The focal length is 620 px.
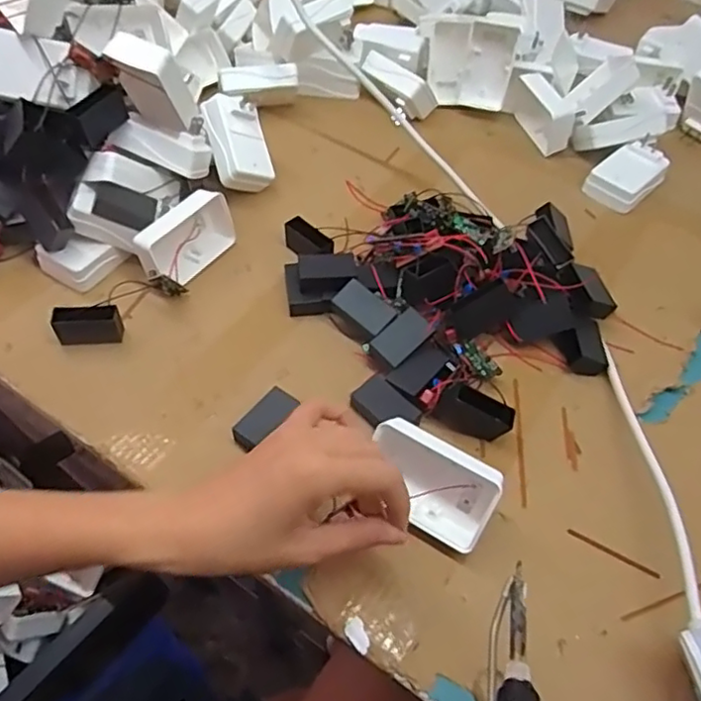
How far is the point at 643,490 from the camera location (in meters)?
0.448

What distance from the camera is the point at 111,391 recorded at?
1.570 ft

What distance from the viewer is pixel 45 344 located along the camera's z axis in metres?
0.504

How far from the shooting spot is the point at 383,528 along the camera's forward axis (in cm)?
35.5

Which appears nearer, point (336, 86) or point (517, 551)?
point (517, 551)

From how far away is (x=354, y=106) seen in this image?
2.448ft

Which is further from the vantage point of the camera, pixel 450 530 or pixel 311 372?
pixel 311 372

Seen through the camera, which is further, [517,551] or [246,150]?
[246,150]

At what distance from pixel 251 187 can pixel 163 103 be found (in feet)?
0.369

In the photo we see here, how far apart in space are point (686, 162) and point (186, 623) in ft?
3.360

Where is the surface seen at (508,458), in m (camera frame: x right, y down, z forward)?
(0.118, 0.081, 0.459)

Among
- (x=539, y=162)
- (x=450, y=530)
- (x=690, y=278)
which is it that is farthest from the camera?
(x=539, y=162)

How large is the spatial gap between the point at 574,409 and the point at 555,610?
0.518 feet

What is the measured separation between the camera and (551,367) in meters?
0.510

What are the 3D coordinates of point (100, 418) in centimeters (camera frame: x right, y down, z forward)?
(-18.8, 5.1, 46.3)

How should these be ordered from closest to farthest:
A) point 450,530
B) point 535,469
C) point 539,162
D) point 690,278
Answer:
point 450,530, point 535,469, point 690,278, point 539,162

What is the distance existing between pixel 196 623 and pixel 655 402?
88.1cm

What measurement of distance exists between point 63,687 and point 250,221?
0.501 meters

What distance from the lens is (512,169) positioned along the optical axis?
26.50 inches

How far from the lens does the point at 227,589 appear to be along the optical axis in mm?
1083

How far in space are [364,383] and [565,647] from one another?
0.222 metres

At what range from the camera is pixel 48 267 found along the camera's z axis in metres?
0.543

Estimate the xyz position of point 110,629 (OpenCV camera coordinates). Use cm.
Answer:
(-24.2, 28.1, 62.0)
